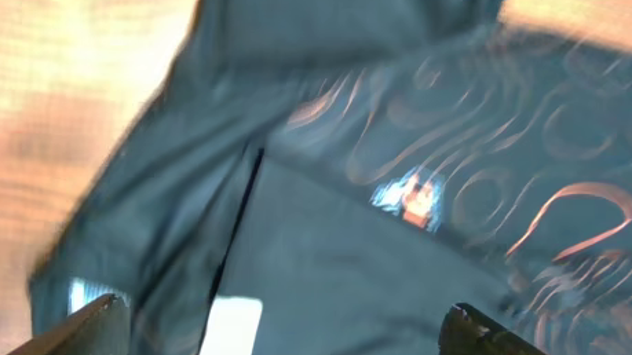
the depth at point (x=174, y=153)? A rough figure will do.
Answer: 24 centimeters
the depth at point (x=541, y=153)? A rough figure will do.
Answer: 33 centimeters
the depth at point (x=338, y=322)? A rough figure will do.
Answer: 27 centimeters
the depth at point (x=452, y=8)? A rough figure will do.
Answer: 30 centimeters
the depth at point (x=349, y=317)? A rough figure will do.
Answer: 27 centimeters
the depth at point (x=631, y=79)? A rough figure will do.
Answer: 37 centimeters
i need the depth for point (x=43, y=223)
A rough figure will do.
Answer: 21 centimeters
